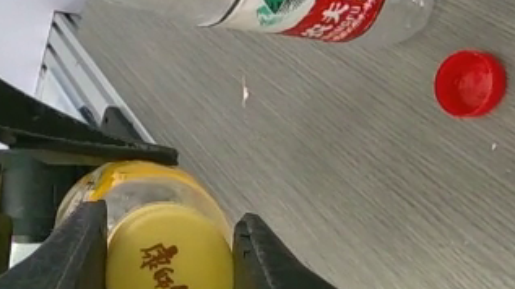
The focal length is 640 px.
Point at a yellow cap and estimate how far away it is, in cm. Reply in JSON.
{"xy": [171, 267], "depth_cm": 14.6}
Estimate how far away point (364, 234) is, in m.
0.366
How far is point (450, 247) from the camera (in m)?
0.319
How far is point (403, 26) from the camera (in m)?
0.321
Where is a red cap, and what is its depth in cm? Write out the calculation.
Pixel: (470, 78)
Endpoints: (434, 83), (506, 83)
Span in the image = 506 − 434 = 72 px
Real span ≈ 3.2 cm
Distance from the camera = focal length × real span ÷ span in the image = 640 × 3.2 ÷ 72 = 28.4 cm
